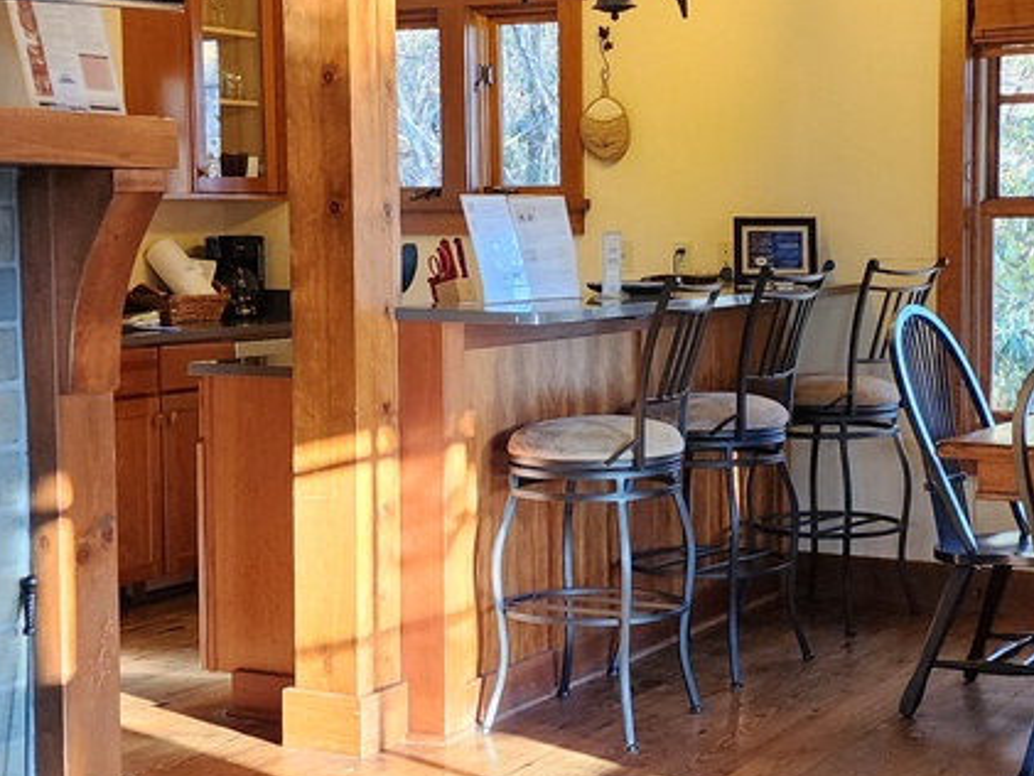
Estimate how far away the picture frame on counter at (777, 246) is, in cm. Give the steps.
Edge pixels: (732, 247), (819, 248)
True span ≈ 29.1 cm
Span in the image = sqrt((819 - 732)^2 + (248 - 247)^2) = 87 px
Focal length ≈ 1770 px
Depth = focal length * true span / span in the image = 1770 * 29.1 / 87 = 592.0 cm
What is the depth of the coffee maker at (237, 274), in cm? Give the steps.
Edge pixels: (236, 235), (237, 324)
True span ≈ 33.8 cm
Span in the image = sqrt((237 - 236)^2 + (324 - 235)^2) = 89 px
Depth = focal length * true span / span in the image = 1770 * 33.8 / 89 = 672.2 cm
